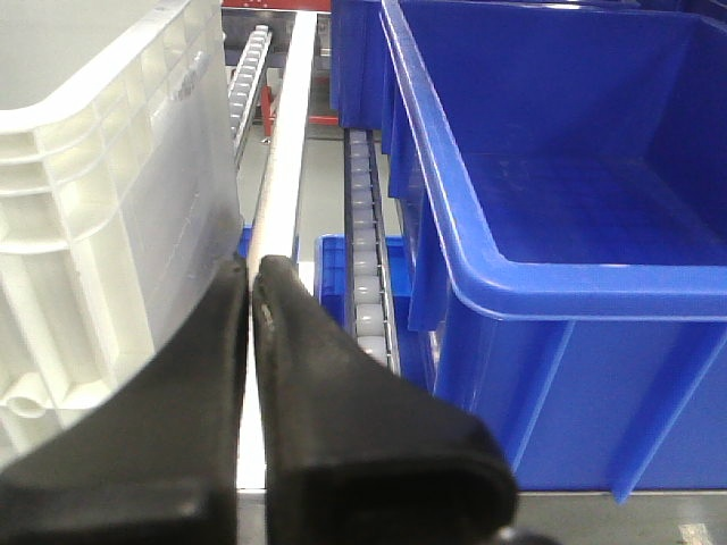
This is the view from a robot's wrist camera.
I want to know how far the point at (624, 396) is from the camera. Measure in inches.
It's 9.8 in away.
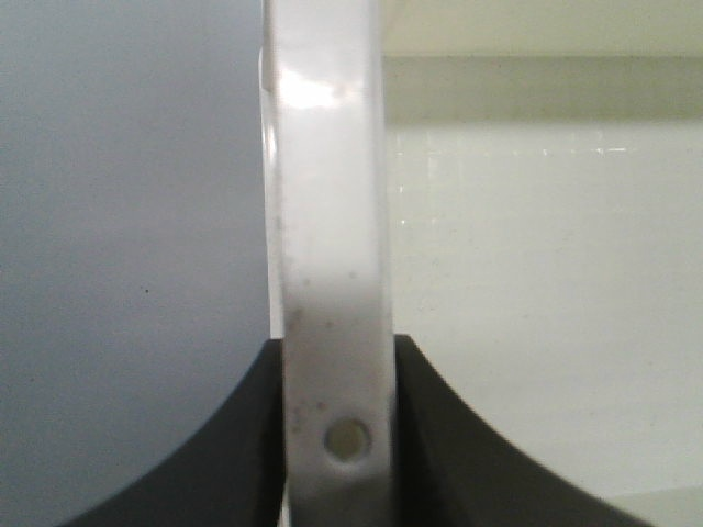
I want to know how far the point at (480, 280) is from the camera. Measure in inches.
It's 11.7 in away.
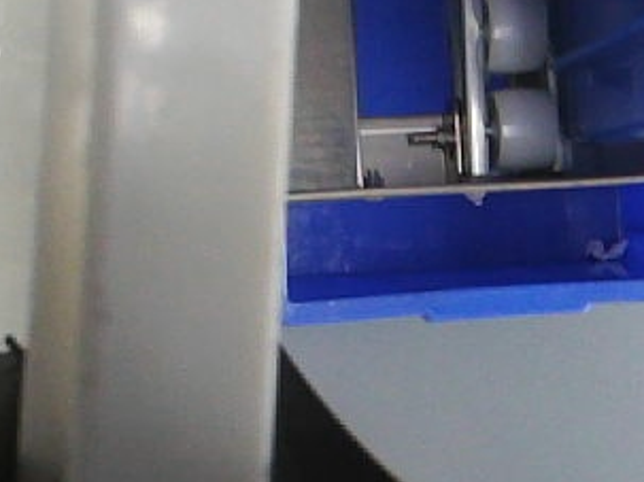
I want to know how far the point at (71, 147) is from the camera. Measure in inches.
It's 3.1 in away.
